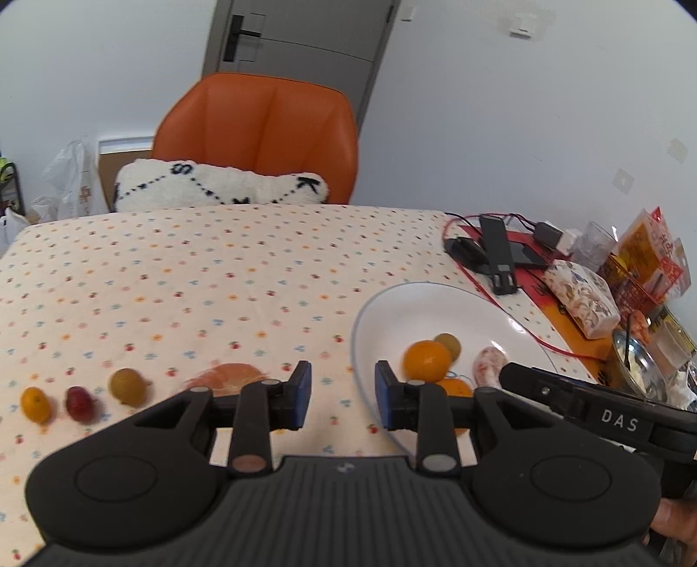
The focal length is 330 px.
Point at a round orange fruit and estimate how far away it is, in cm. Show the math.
Position in the image: (427, 361)
Edge pixels: (403, 357), (451, 364)
Size in pixels = sqrt((451 - 403)^2 + (364 - 357)^2) = 49 px
True size ≈ 3.8 cm
Depth = focal length * true size / size in pixels = 330 * 3.8 / 49 = 25.6 cm
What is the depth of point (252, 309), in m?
0.283
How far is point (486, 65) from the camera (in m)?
0.890
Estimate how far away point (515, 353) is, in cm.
29.0
